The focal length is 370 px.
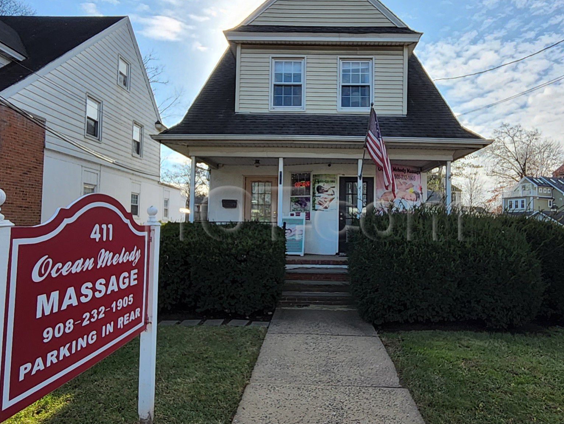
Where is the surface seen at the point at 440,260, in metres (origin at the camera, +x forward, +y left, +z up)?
(4.92, -2.21, -0.68)

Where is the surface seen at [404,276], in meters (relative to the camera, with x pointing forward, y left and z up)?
(4.96, -1.73, -0.90)

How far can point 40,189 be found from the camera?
1016cm

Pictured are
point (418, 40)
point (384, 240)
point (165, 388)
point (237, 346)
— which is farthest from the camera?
point (418, 40)

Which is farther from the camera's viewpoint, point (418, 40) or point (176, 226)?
point (418, 40)

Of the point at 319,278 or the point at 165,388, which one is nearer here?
the point at 165,388

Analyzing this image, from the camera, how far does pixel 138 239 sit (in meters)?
2.59

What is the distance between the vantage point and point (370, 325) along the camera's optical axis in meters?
5.19

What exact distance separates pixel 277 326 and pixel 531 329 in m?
3.72

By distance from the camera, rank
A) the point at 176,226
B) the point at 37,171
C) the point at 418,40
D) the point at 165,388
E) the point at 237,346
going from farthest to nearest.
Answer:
the point at 37,171, the point at 418,40, the point at 176,226, the point at 237,346, the point at 165,388

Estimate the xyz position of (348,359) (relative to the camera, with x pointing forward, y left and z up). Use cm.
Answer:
(399, -76, -163)

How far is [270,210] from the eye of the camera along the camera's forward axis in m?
9.59

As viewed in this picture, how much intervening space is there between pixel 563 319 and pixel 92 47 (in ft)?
48.3

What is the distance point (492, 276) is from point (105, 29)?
1428 centimetres

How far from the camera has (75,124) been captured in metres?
11.8

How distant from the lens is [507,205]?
44.4m

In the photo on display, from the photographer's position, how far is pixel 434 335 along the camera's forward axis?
4695 millimetres

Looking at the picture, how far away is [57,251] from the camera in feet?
5.68

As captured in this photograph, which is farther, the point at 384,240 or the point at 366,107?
the point at 366,107

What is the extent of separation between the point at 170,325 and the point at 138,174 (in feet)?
37.3

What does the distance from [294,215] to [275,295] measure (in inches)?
148

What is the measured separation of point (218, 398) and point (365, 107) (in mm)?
7483

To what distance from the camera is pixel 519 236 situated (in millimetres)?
5060
